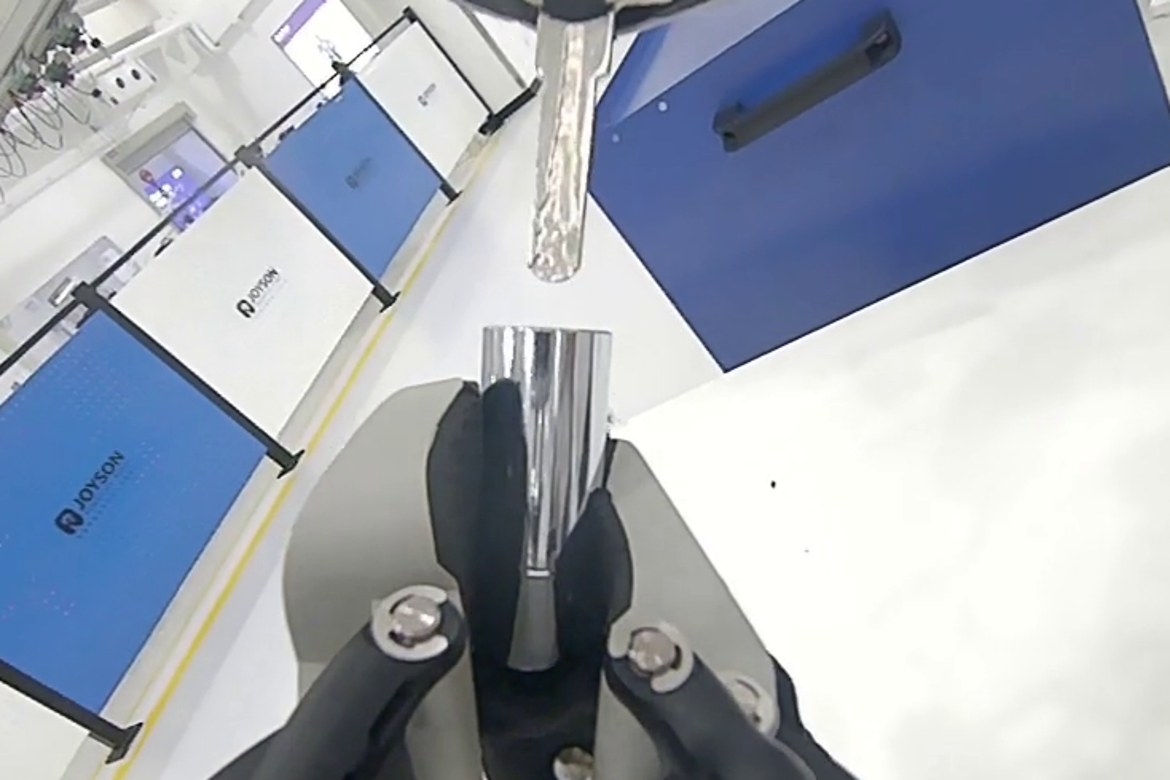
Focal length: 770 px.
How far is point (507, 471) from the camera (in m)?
0.107
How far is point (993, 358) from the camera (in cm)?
48.6
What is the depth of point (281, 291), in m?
4.102
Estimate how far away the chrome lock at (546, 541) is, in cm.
10.8
